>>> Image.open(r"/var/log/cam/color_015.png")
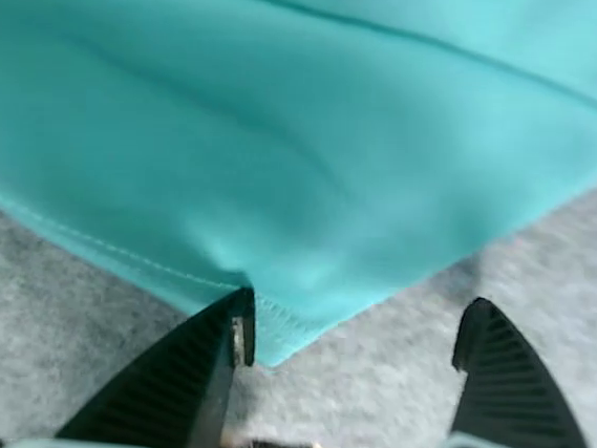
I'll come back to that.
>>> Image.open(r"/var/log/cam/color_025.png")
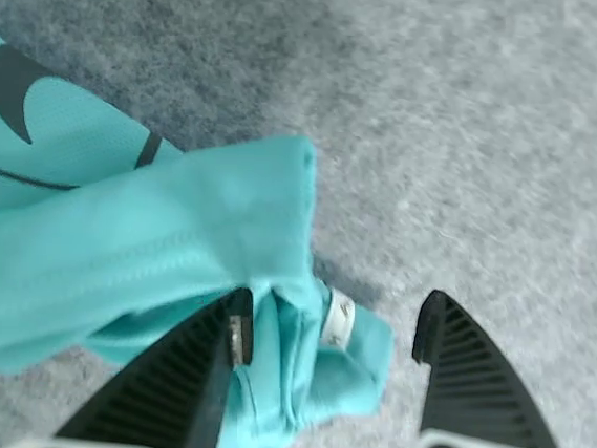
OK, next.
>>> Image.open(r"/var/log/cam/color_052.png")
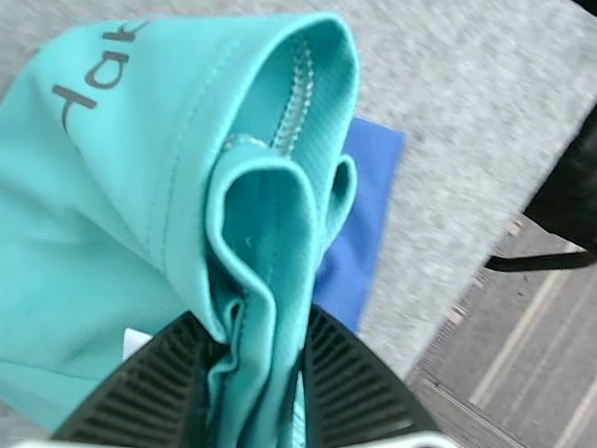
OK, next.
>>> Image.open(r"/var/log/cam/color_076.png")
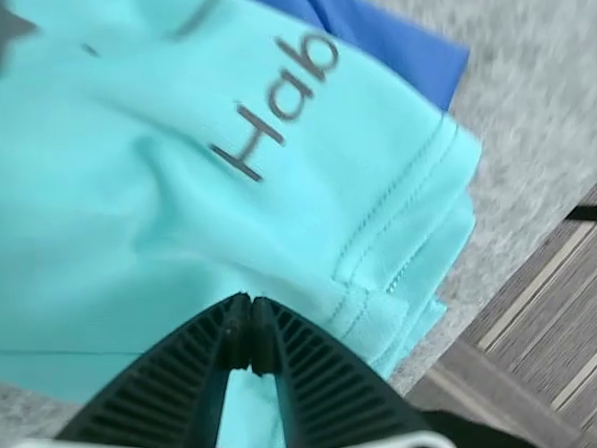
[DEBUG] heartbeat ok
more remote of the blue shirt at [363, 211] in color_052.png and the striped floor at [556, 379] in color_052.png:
the striped floor
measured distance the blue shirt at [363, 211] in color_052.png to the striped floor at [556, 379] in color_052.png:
108.7 cm
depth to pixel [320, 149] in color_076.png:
17.5 cm
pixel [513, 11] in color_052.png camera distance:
28.0 cm
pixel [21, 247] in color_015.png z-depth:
12.5 cm
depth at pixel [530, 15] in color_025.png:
16.4 cm
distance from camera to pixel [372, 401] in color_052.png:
9.0 cm
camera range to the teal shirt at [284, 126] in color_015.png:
10.3 cm
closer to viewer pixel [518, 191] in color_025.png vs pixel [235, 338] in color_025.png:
pixel [235, 338] in color_025.png
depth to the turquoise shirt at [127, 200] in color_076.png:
16.6 cm
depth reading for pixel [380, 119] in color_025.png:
17.1 cm
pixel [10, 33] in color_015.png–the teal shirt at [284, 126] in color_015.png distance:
5.9 cm
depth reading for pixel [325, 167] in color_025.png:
17.4 cm
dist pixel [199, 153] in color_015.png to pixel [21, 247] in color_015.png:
5.7 cm
